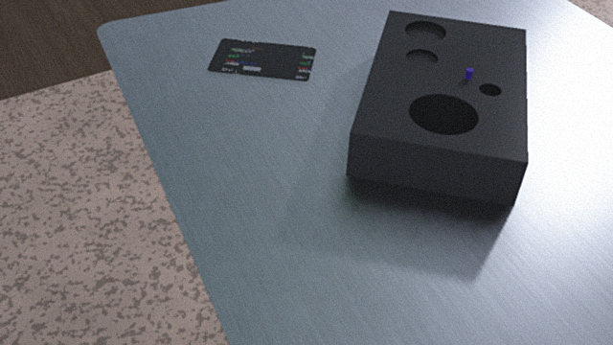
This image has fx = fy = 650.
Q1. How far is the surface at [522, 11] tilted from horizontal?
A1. 0 deg

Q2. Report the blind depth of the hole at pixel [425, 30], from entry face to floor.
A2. 5 mm

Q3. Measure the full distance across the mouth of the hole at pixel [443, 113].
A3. 47 mm

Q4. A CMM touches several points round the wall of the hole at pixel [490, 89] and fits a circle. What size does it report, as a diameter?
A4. 16 mm

